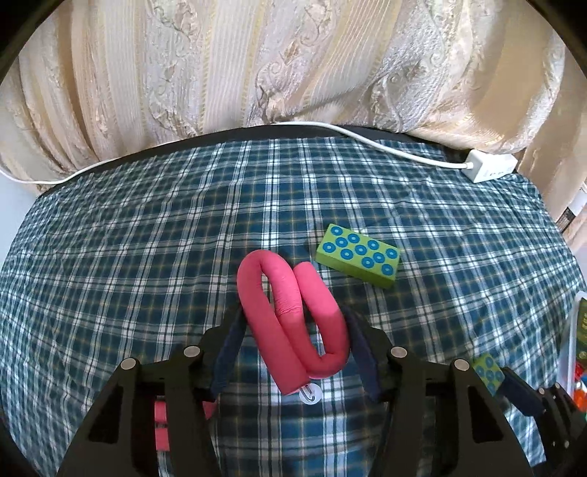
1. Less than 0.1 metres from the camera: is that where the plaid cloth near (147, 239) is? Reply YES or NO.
NO
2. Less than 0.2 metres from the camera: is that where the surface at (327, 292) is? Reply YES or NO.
YES
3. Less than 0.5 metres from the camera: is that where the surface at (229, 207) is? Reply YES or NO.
YES
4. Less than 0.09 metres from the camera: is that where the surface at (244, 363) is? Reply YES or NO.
NO
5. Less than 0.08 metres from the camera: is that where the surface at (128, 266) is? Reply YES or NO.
NO
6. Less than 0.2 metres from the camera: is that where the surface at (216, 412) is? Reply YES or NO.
YES
